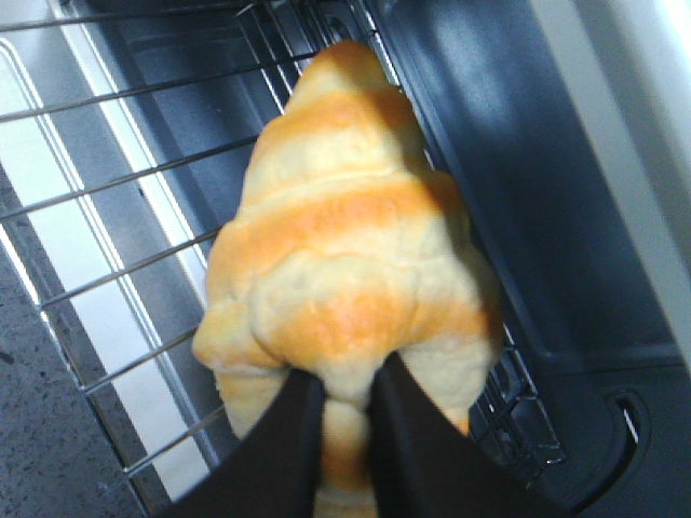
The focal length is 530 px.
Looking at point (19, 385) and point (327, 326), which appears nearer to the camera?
point (327, 326)

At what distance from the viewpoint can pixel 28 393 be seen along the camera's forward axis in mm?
187

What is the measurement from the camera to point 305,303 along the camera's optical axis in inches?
3.82

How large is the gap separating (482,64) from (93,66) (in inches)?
6.64

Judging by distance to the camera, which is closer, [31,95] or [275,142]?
[275,142]

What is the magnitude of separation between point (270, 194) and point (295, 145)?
12 millimetres

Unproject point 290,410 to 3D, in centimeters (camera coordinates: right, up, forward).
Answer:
(-1.0, -2.7, 8.8)

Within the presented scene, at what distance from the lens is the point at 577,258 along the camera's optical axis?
26.3cm

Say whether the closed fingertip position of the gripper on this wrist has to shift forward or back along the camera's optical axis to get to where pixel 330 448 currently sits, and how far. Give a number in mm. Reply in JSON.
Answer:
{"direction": "back", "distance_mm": 19}

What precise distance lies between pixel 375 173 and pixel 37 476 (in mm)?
161

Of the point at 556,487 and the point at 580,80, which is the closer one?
the point at 580,80

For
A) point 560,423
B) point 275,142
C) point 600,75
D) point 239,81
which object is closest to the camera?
point 600,75

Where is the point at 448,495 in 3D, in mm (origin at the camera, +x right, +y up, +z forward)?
(12, -30, 64)

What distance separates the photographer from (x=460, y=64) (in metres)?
0.260

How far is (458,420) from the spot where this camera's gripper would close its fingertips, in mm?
27

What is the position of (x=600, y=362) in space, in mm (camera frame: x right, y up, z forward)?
(129, -59, 273)

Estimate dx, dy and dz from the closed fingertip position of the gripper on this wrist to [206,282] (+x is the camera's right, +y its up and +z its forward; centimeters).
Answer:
(-3.3, 2.4, 0.4)

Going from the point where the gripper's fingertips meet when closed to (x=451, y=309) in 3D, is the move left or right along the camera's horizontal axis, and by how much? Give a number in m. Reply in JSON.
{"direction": "right", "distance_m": 0.021}

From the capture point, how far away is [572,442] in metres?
0.268

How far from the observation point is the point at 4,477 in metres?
0.177

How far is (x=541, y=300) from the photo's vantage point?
0.939ft

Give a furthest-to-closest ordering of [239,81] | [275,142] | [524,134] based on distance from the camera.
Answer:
[524,134] > [239,81] > [275,142]

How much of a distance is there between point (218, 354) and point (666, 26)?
0.333ft

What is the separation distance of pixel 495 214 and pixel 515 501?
0.231 metres

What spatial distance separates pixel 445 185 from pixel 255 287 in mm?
49

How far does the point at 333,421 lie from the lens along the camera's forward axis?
0.318ft

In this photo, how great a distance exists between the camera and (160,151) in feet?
0.650
